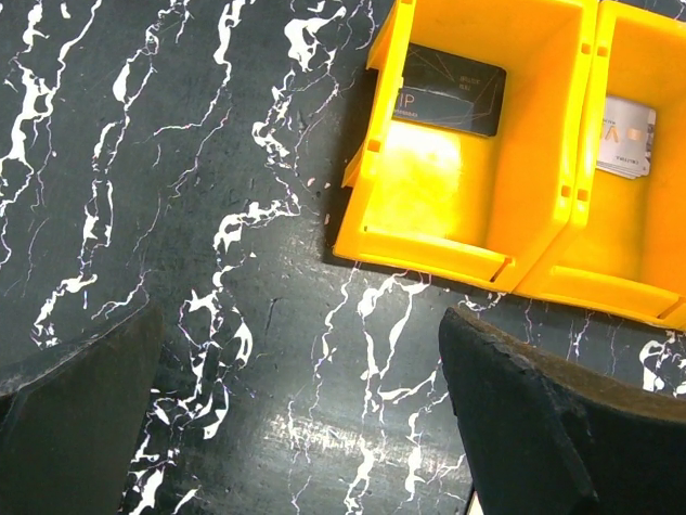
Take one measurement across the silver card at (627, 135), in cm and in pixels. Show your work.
Actual size: about 5.9 cm
Edges: (621, 176), (632, 102)
Apparent size = sqrt((632 - 621)^2 + (176 - 102)^2) = 75 px
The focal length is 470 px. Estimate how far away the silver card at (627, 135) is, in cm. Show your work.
Distance = focal length * actual size / apparent size = 470 * 5.9 / 75 = 37.0 cm
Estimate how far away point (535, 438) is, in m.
0.087
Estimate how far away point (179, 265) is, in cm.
31.2
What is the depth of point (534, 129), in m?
0.297
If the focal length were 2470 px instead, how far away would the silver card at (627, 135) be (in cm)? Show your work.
Distance = focal length * actual size / apparent size = 2470 * 5.9 / 75 = 194.3 cm
